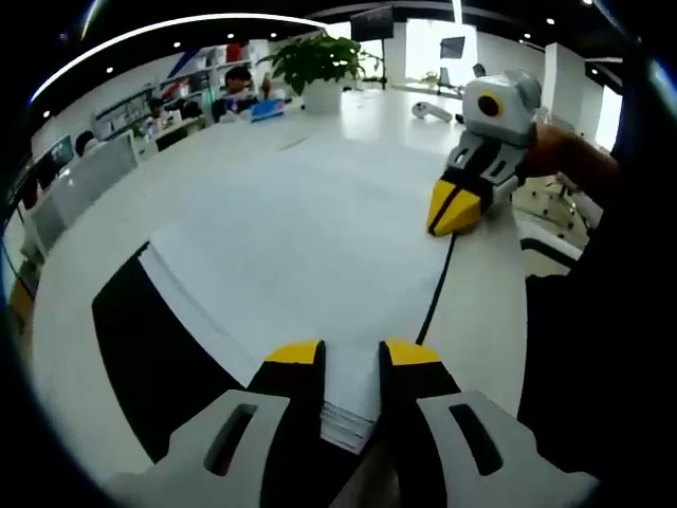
The spot at (426,176) is how far from the camera, in cm?
Answer:
roughly 27.1 centimeters
So how far away from us is the spot at (468,225) in this picture, in cm?
Answer:
roughly 20.2 centimeters
camera to the spot at (510,319) distance pls
I need it in cm.
Answer:
roughly 12.6 centimeters
Need the farther of the spot at (168,278) and the spot at (396,144) from the camera.
Answer:
the spot at (396,144)
How far back from the lens is the spot at (499,368), in cm?
Answer:
roughly 10.2 centimeters
